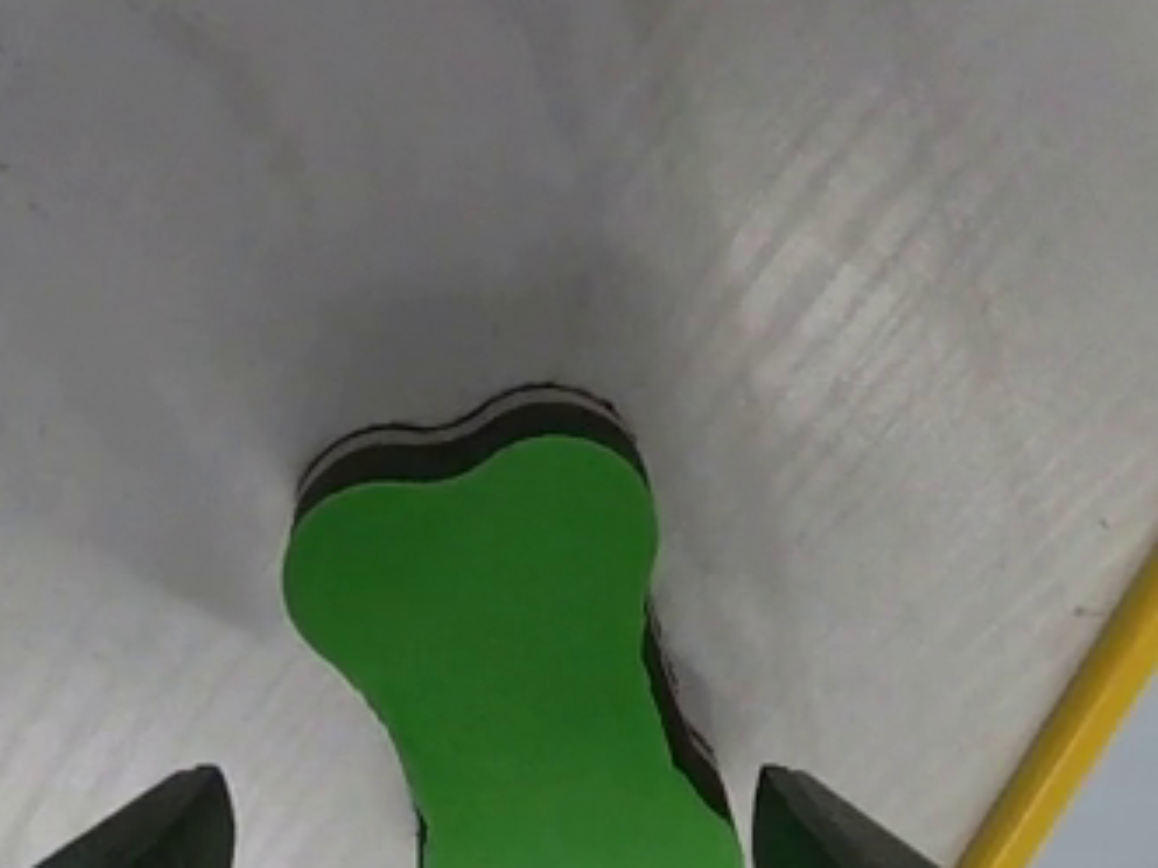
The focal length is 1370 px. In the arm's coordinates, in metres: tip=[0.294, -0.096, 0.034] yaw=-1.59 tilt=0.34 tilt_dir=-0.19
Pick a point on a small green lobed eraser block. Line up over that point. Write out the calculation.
Small green lobed eraser block: pixel (467, 565)
Spot straight below the gripper: (480, 752)
Offset right in the picture ≈ 0.000 m
Offset up in the picture ≈ 0.024 m
Picture right, in the arm's axes = (cos(yaw), sin(yaw)) = (cos(-1.59), sin(-1.59)) = (-0.019, -1.000)
Picture up, in the arm's axes = (-sin(yaw), cos(yaw)) = (1.000, -0.019)
Move = offset right · picture right + offset up · picture up = 0.000 · (-0.019, -1.000) + 0.024 · (1.000, -0.019) = (0.024, 0.000) m
New position = tip + move = (0.294, -0.096) + (0.024, 0.000) = (0.318, -0.096) m
Length of the move = √(0.024² + 0.000²) = 0.024 m
Lined up before moving (within 0.02 m)? 0.024 ≥ 0.02, so no
